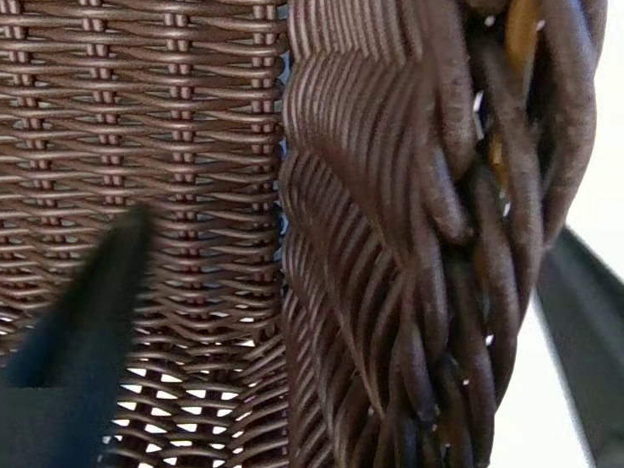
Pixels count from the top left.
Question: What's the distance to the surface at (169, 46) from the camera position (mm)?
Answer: 181 mm.

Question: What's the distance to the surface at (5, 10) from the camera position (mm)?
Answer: 180 mm.

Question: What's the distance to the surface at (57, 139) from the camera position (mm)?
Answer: 199 mm.

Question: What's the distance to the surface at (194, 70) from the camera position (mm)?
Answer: 184 mm.

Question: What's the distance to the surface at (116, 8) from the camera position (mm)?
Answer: 178 mm.

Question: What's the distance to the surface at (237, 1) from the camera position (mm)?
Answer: 175 mm.

